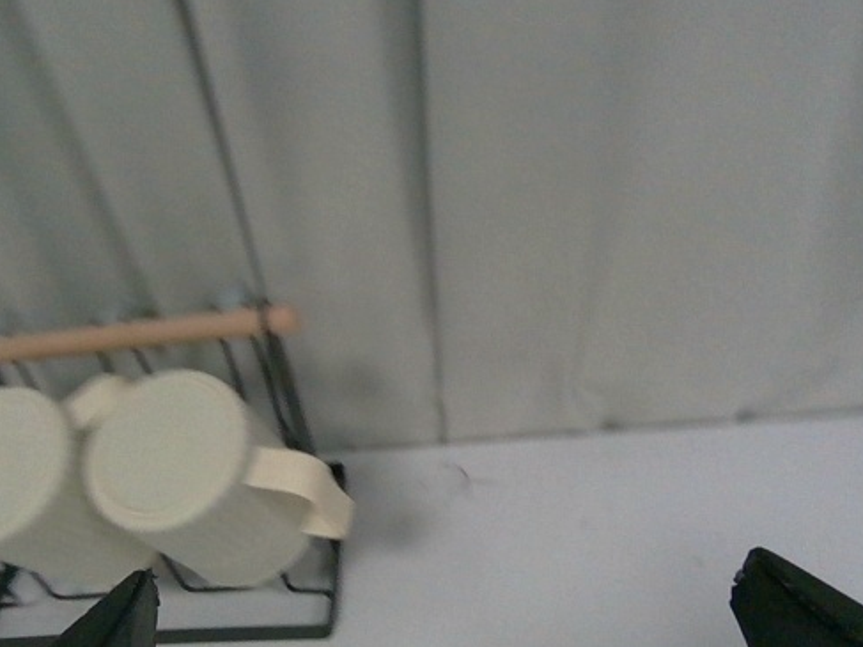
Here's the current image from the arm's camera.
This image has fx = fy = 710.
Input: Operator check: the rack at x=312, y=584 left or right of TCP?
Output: left
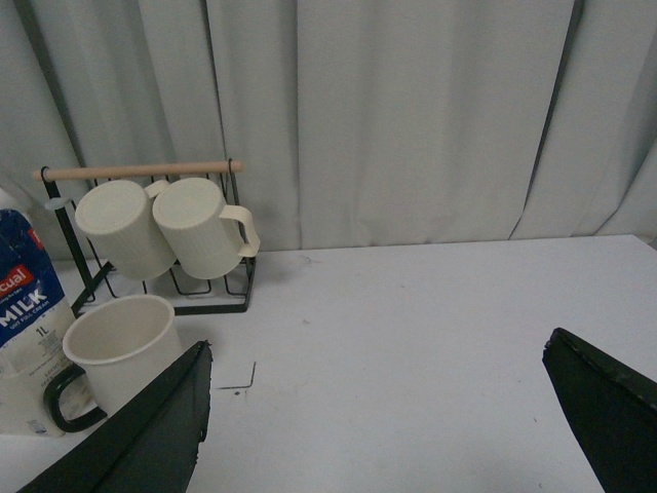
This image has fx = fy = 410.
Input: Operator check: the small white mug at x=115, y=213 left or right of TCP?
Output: left
